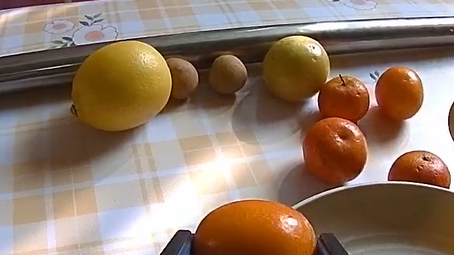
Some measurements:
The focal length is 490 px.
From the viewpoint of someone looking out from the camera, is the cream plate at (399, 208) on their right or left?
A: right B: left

A: right

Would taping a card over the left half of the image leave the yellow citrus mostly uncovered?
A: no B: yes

B: yes

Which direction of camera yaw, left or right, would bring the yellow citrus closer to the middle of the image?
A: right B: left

A: right

